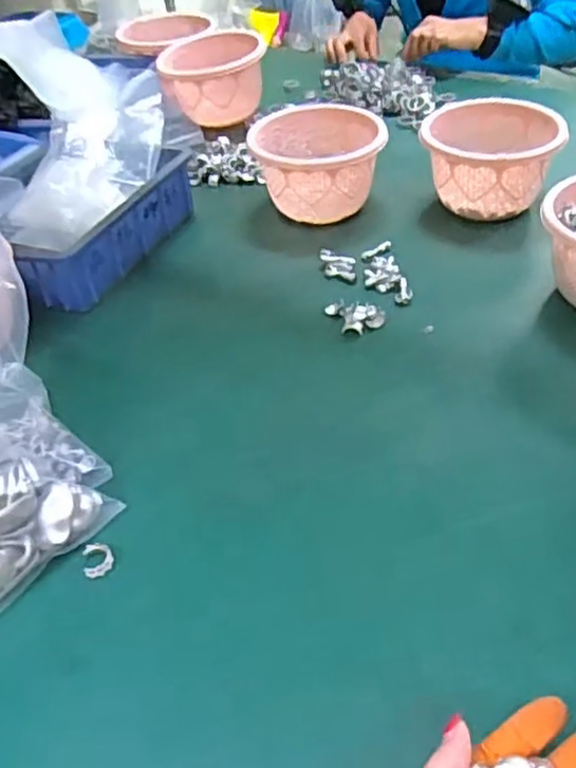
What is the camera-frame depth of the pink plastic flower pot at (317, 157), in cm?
79.0
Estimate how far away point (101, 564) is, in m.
0.474
